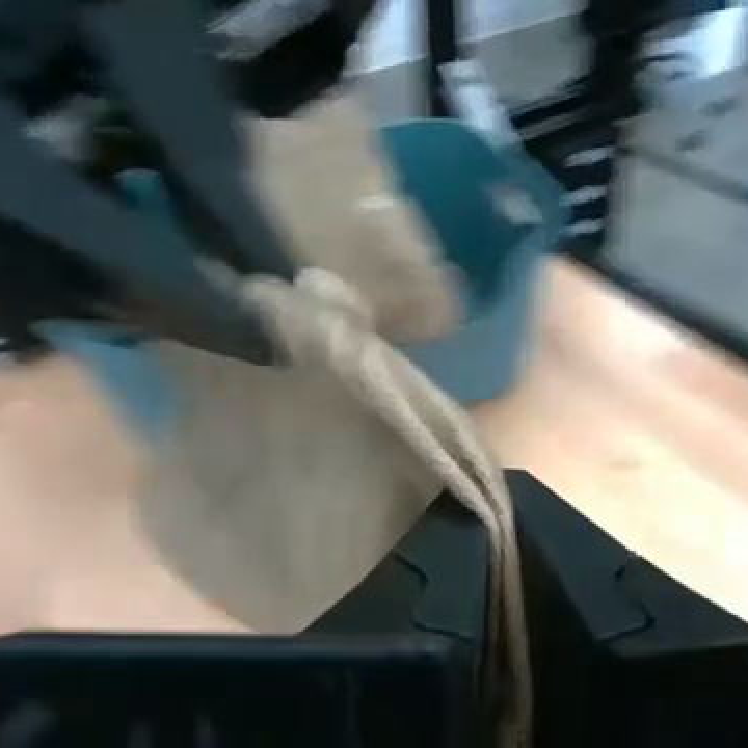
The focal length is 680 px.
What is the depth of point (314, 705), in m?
0.035
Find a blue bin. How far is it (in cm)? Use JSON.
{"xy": [456, 173], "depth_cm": 46.7}
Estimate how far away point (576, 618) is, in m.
0.065
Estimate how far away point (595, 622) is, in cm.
6.1
